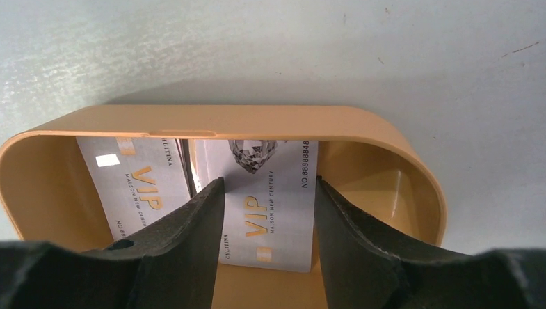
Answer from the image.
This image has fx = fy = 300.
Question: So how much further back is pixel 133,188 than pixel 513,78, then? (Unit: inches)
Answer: 1.5

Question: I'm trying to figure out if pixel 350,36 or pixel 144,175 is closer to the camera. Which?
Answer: pixel 350,36

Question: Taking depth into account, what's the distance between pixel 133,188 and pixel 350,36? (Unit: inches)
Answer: 5.2

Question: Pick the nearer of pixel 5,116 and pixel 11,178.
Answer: pixel 11,178

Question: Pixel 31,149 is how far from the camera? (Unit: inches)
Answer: 5.4

